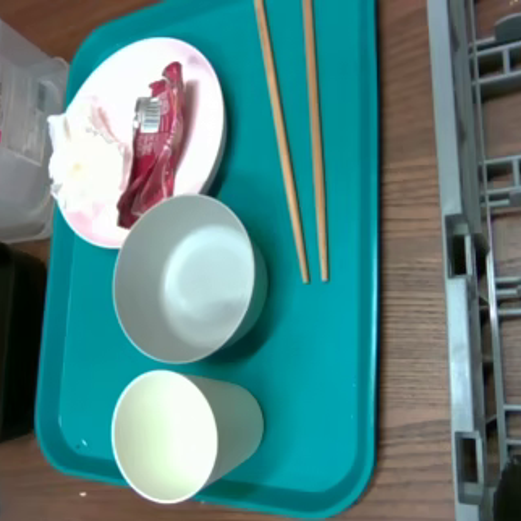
<question>In normalised coordinates running from -1 at the right edge to +1 at the left edge, is the small plate @ (130,70)'s horizontal coordinate negative or positive?
A) negative B) positive</question>
<answer>B</answer>
<question>Pick the item nearer the photo's right edge: the chopstick @ (285,159) or the small white cup @ (188,423)?
A) the small white cup B) the chopstick</question>
<answer>B</answer>
<question>Splitting the image with a vertical line between the chopstick @ (285,159) and the small white cup @ (188,423), is the small white cup @ (188,423) in the left or right part?
A) right B) left</question>
<answer>B</answer>
<question>Suppose the crinkled red snack wrapper @ (156,144) gets flicked horizontally so it leaves the picture as soon as possible. Does it go right or left?
A) right B) left</question>
<answer>B</answer>
